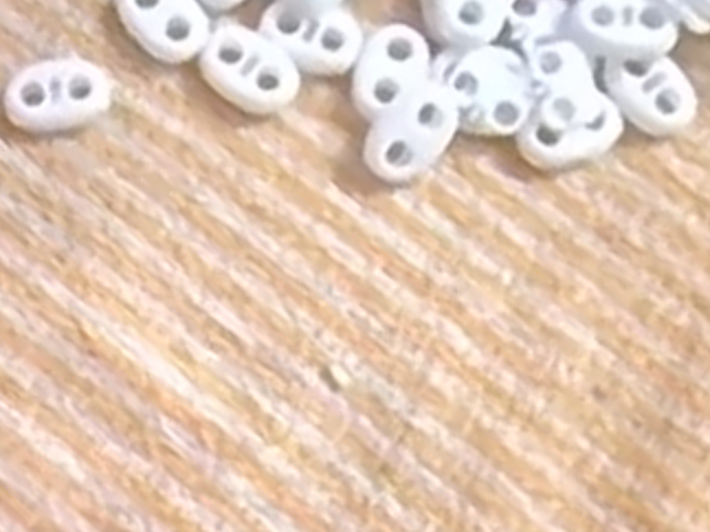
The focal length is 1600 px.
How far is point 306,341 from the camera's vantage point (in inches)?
13.09

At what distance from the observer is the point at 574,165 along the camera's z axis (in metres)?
0.35

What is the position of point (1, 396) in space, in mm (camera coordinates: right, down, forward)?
(-72, 27, 325)

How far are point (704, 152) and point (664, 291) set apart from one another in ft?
0.11

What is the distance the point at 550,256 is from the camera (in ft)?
1.12

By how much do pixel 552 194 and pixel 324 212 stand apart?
4.9cm

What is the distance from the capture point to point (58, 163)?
340mm

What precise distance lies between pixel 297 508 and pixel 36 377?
0.06m

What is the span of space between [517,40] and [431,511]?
0.10 meters

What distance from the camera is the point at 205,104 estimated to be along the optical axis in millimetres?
347

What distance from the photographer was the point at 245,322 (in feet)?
1.09

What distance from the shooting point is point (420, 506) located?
0.33m

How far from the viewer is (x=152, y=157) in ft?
1.12

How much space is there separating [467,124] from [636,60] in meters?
0.04

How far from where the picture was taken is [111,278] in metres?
0.34

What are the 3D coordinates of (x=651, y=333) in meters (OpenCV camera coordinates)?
(0.061, 0.014, 0.338)

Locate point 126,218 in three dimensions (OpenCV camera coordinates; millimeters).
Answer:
(-49, -10, 339)
